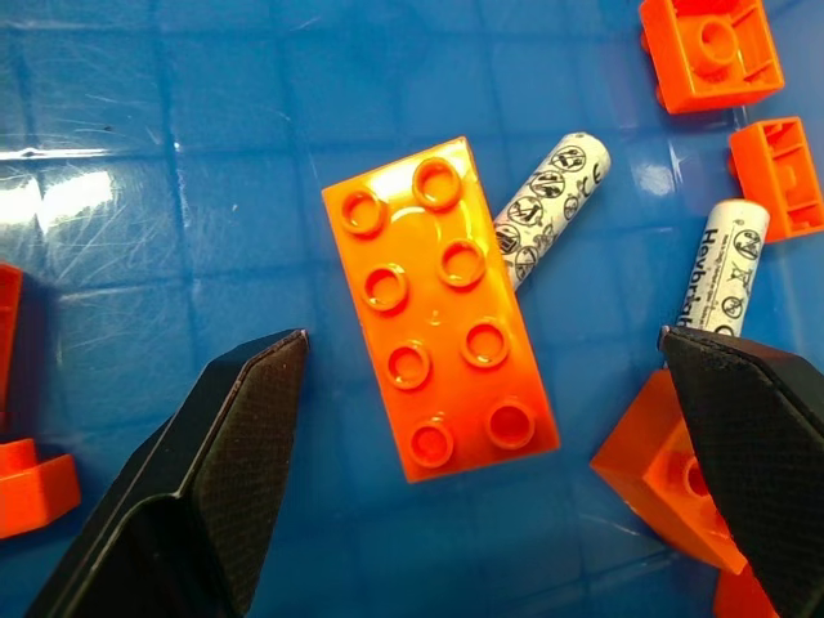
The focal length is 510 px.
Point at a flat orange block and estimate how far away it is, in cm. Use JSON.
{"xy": [440, 310], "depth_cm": 9.7}
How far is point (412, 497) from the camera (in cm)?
11.0
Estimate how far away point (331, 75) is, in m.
0.119
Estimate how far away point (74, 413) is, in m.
0.096
